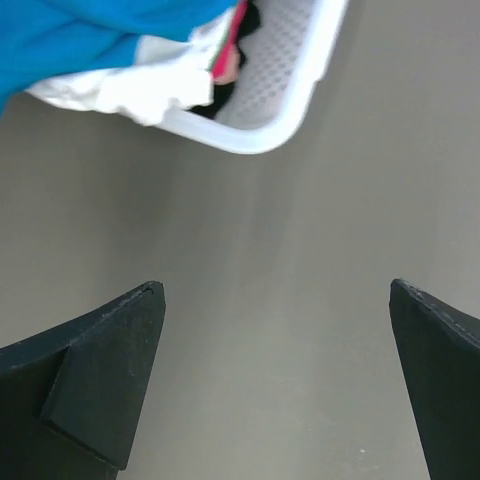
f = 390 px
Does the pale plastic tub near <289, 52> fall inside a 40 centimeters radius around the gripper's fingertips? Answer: yes
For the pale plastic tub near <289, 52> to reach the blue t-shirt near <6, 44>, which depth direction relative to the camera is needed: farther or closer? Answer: closer
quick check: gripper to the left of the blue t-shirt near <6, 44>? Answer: no
